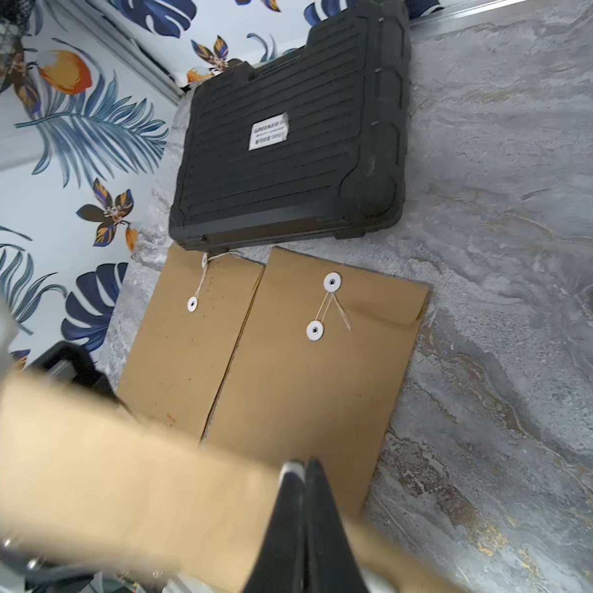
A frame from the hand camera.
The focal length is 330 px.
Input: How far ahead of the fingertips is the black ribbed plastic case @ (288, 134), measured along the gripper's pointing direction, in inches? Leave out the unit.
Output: 16.2
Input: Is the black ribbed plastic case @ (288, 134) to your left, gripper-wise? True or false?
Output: True.
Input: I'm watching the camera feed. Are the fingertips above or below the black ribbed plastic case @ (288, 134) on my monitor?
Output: Below.
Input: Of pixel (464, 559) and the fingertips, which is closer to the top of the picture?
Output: The fingertips.
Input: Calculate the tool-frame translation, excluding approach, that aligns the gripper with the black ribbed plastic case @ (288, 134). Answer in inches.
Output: left by 1.1, then up by 2.5
